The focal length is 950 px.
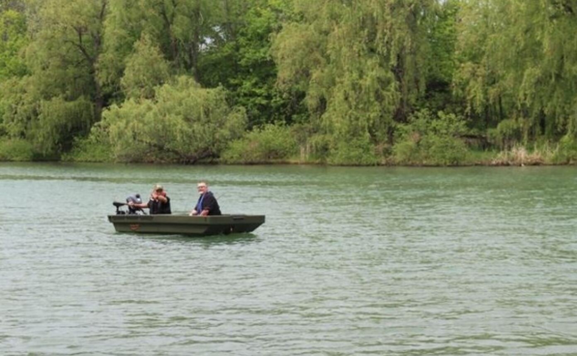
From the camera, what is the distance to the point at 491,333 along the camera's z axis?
562 inches

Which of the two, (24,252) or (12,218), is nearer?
(24,252)

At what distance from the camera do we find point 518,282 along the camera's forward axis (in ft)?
61.7

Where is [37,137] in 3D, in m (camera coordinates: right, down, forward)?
(-20.08, -3.22, 76.00)

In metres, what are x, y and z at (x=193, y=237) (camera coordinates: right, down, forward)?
(-2.65, 1.65, 26.44)

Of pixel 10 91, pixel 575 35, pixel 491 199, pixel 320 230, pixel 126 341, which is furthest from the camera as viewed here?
pixel 10 91

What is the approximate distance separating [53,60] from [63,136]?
6534 millimetres

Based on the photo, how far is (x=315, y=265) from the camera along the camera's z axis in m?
21.4

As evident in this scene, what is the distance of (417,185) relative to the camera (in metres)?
47.0

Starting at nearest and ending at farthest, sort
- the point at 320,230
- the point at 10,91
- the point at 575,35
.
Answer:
the point at 320,230
the point at 575,35
the point at 10,91

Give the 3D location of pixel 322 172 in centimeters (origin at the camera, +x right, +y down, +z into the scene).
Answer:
(211, -37, 5969)

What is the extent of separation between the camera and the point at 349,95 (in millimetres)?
65375

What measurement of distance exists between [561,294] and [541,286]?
974mm

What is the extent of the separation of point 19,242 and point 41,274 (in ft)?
19.6

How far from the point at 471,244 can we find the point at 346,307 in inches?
365

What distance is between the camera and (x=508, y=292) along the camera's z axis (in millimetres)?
17688

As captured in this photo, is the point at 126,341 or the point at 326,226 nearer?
the point at 126,341

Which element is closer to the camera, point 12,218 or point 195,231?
point 195,231

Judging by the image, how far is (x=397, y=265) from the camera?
21266 mm

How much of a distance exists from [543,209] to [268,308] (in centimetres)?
2003

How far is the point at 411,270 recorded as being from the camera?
809 inches

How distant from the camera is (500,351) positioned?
13203 mm

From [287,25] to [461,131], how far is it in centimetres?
1566
